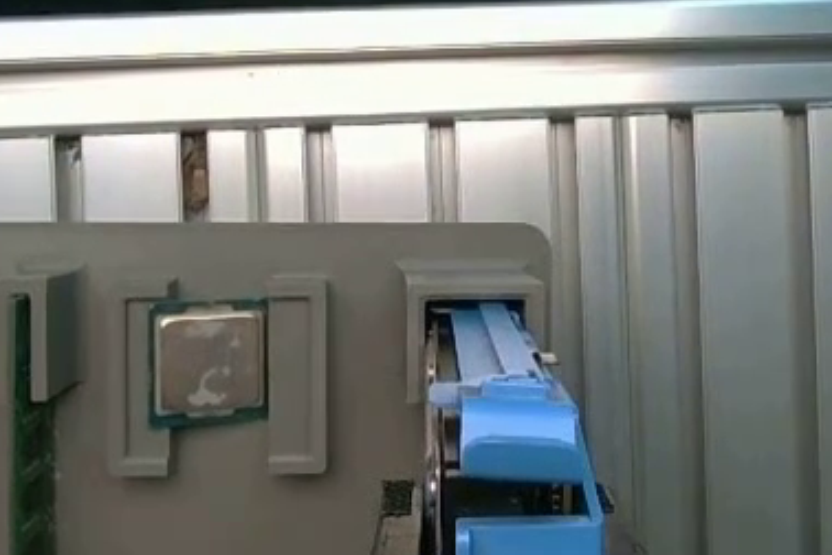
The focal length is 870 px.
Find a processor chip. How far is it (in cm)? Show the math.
Position in the image: (208, 346)
Edges: (208, 305), (208, 419)
Size in pixels = 419 - 305 = 114 px
Actual size ≈ 3.5 cm
Distance = focal length · actual size / size in pixels = 870 · 3.5 / 114 = 26.7 cm
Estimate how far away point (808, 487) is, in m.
0.295
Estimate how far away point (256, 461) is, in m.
0.274
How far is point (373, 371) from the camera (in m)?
0.276
